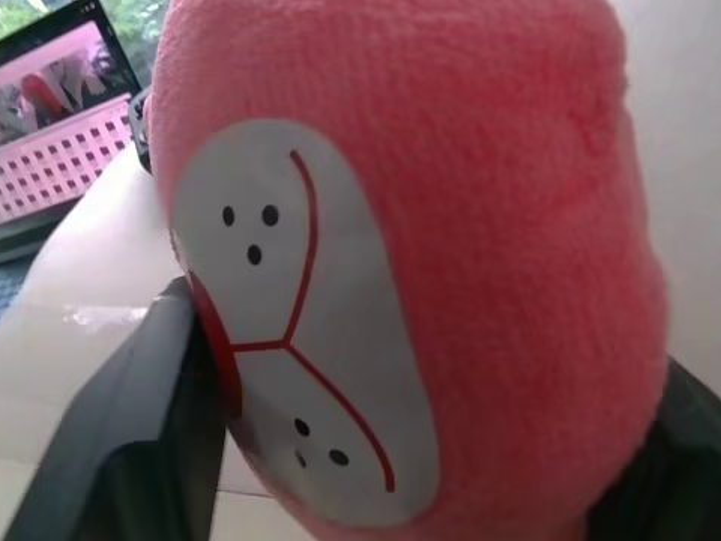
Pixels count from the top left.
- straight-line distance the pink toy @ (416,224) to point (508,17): 22 millimeters
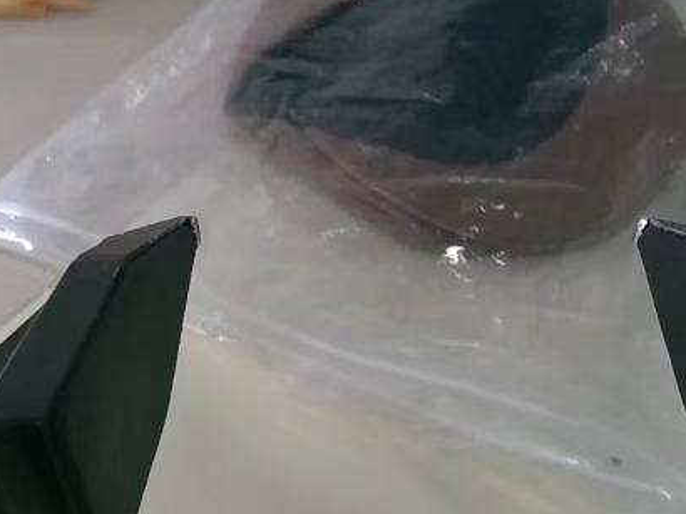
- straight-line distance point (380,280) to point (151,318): 126 millimeters
